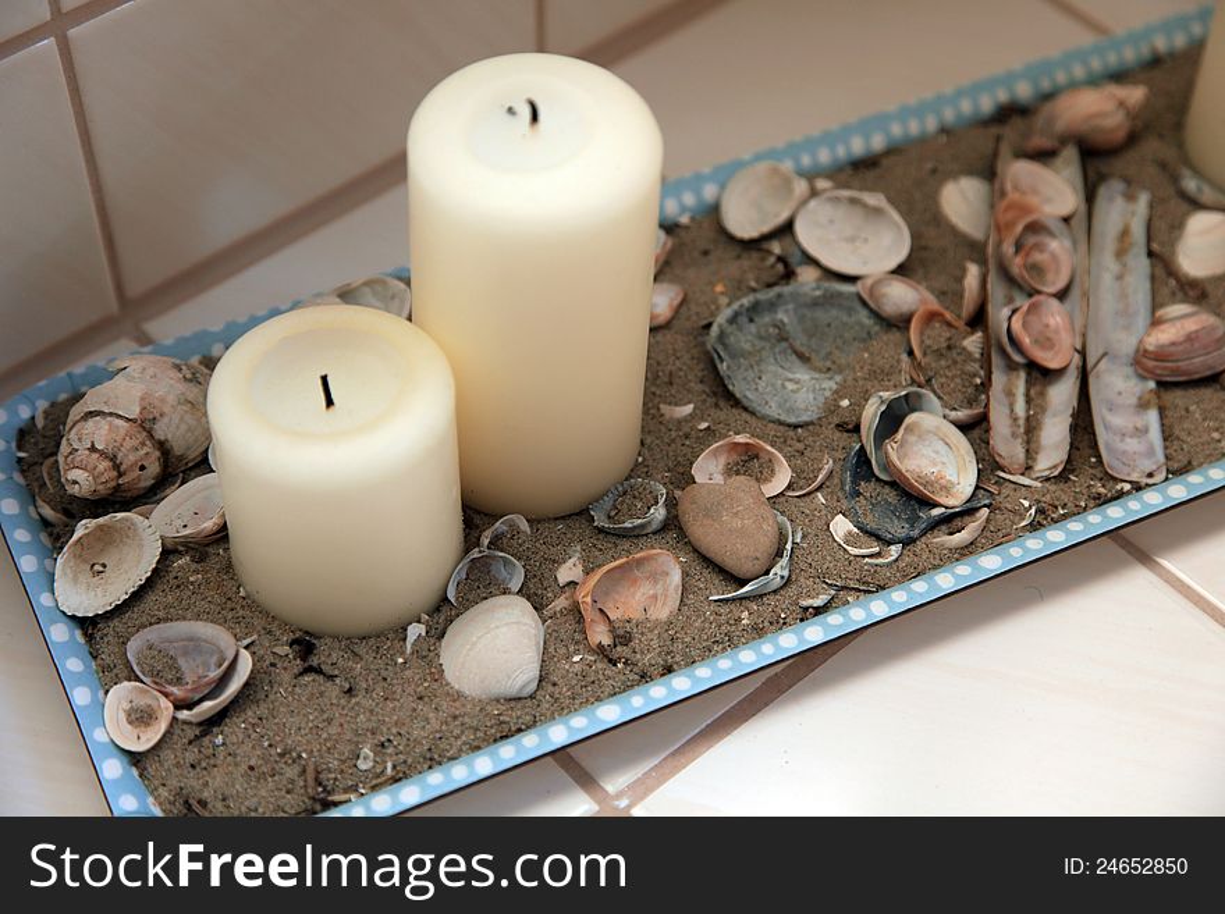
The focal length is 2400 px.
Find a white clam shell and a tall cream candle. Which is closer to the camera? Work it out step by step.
White clam shell: at (852, 233), depth ≈ 75.2 cm
Tall cream candle: at (538, 271), depth ≈ 61.8 cm
Comparison: 61.8 < 75.2
Closer to the camera: tall cream candle
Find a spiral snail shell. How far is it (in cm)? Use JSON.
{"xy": [135, 427], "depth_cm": 66.4}
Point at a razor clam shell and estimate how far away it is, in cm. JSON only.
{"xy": [1122, 337], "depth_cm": 72.3}
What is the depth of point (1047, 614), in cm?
68.1
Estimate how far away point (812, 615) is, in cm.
65.2
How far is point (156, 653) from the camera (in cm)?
63.8
